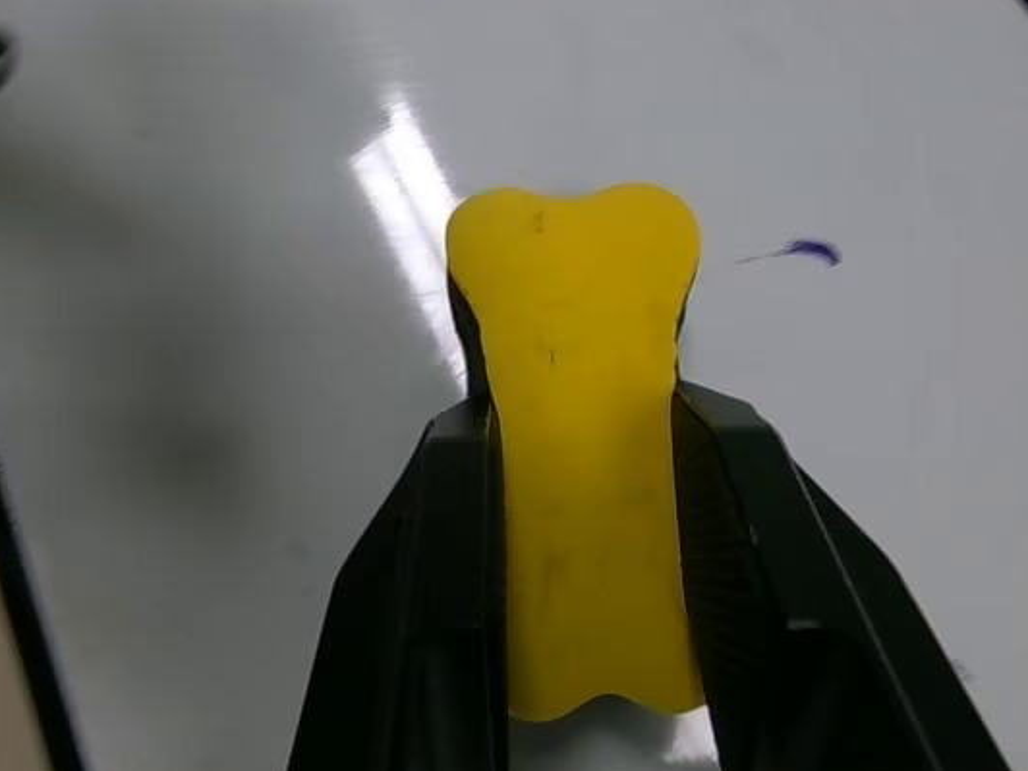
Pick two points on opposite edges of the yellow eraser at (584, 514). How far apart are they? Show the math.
Physical size ≈ 6.5 cm
Opposite edges: (571, 198), (593, 698)
Apparent size = √((593 - 571)² + (698 - 198)²) = 500 px
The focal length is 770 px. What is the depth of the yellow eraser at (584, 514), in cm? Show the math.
Depth = focal length · physical size / apparent size = 770 · 6.5 / 500 = 10.0 cm
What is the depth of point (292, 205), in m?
0.133
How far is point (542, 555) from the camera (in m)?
0.090
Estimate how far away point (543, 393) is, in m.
0.098
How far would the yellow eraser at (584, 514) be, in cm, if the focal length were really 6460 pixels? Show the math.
Depth = focal length · physical size / apparent size = 6460 · 6.5 / 500 = 84.0 cm
